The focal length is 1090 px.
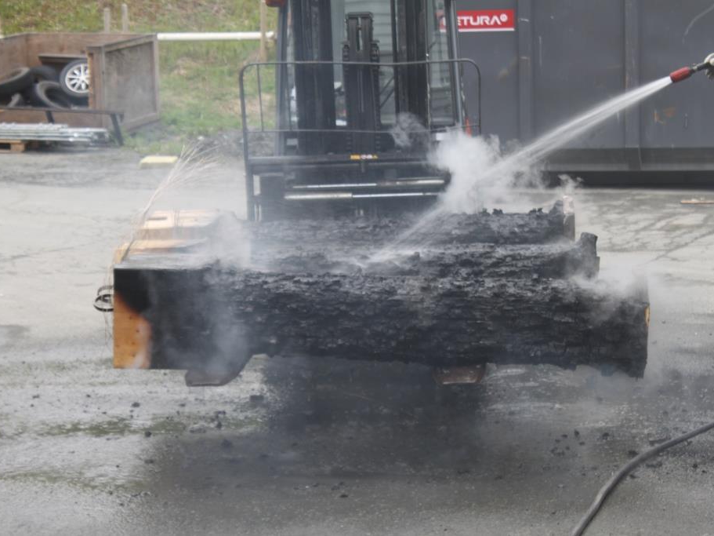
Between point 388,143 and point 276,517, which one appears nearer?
point 276,517

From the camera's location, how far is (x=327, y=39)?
27.3 ft

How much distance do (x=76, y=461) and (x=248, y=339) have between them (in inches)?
44.8

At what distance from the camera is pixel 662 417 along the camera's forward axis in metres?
6.36

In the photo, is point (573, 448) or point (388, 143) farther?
point (388, 143)

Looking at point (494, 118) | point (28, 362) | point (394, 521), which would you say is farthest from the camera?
point (494, 118)

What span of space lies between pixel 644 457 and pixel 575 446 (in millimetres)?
441

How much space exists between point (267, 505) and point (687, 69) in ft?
11.2

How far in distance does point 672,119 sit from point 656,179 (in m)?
0.78

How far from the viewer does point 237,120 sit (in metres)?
18.5

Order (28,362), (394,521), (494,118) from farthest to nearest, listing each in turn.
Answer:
(494,118) → (28,362) → (394,521)

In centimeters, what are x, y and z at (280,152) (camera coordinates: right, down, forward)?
(-60, -90, 847)

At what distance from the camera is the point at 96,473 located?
5737mm

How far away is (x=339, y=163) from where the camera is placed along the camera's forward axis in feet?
26.1

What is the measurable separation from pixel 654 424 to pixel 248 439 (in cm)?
232

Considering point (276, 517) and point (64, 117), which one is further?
point (64, 117)

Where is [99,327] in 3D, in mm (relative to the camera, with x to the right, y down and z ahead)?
(-1990, 460, 8396)

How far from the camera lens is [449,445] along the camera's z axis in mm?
6040

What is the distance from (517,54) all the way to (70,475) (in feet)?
30.5

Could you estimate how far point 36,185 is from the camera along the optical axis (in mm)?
14339

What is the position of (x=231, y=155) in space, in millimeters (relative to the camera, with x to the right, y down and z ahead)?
(-1684, -1505, 14615)

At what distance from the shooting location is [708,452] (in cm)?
585

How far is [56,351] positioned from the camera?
783 cm
